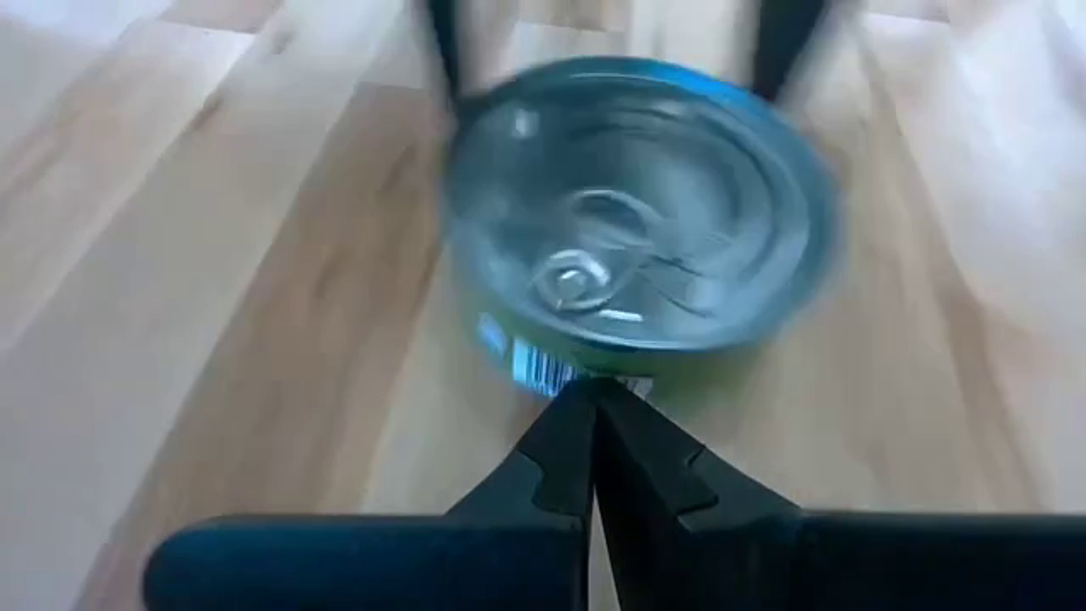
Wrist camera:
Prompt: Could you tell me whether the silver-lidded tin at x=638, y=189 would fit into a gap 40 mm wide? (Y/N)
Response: N

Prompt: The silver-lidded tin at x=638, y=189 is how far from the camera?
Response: It's 0.123 m away.

